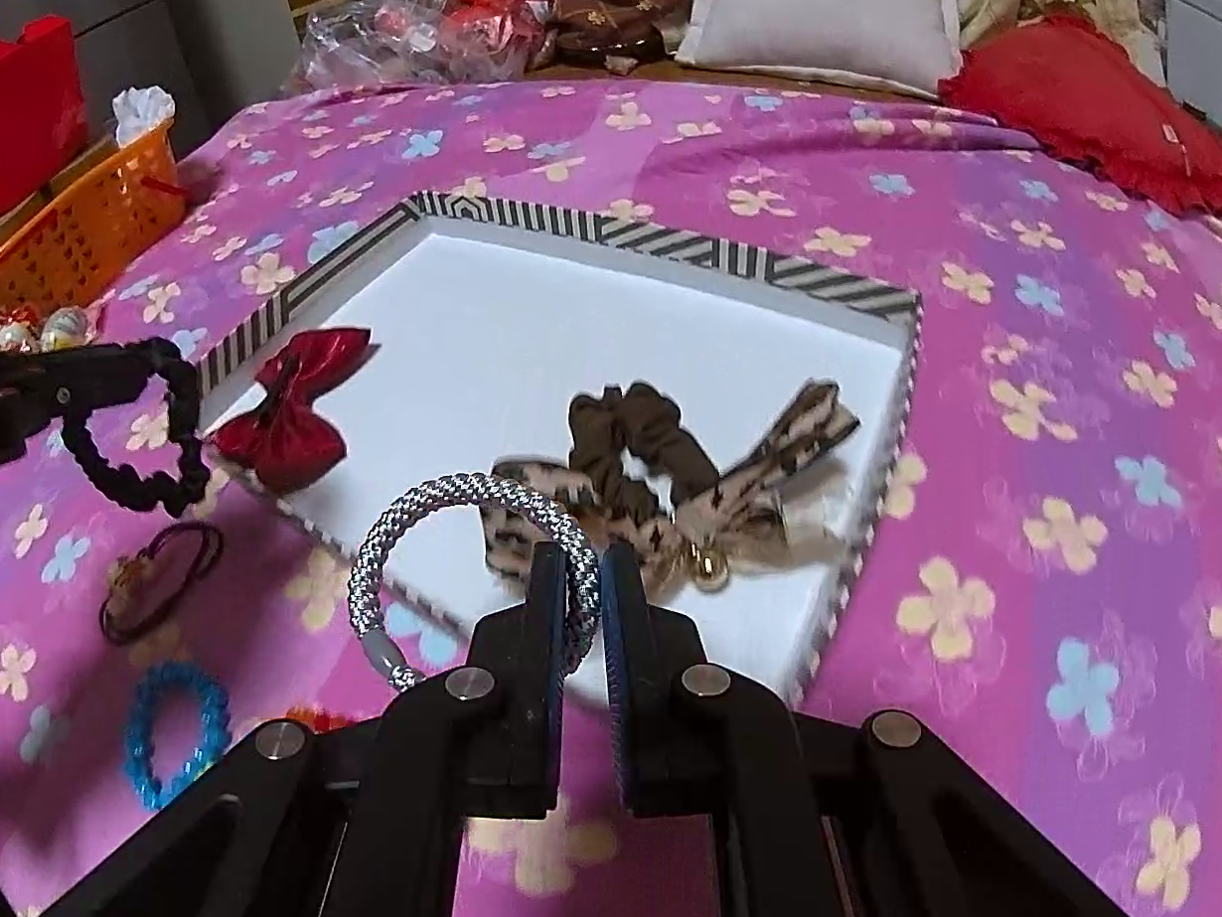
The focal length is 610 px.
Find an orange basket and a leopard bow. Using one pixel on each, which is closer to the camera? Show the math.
Orange basket: at (53, 254), depth ≈ 43.5 cm
Leopard bow: at (725, 519), depth ≈ 20.8 cm
Compare the depths: 20.8 < 43.5
Answer: leopard bow
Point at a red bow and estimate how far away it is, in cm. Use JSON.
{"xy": [290, 447], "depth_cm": 27.6}
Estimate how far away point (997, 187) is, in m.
0.396
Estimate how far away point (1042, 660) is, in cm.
16.2
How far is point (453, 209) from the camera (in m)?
0.395
